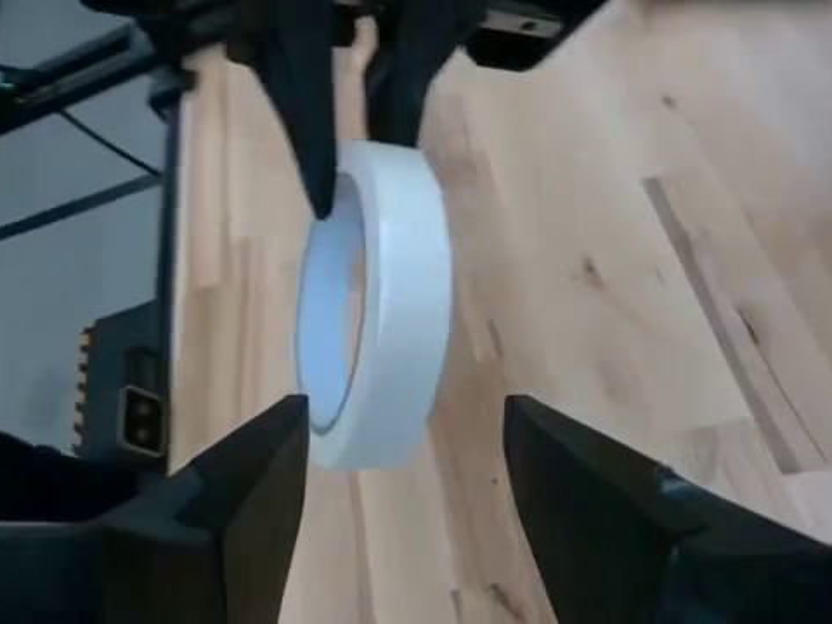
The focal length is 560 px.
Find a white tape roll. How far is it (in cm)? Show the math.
Position in the image: (370, 406)
Endpoints: (364, 466), (385, 146)
Apparent span = √((385 - 364)² + (466 - 146)²) = 321 px
Actual span ≈ 8.9 cm
Depth = focal length · actual span / apparent span = 560 · 8.9 / 321 = 15.5 cm
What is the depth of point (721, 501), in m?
0.065
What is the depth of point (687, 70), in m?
0.396
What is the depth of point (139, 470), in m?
0.390
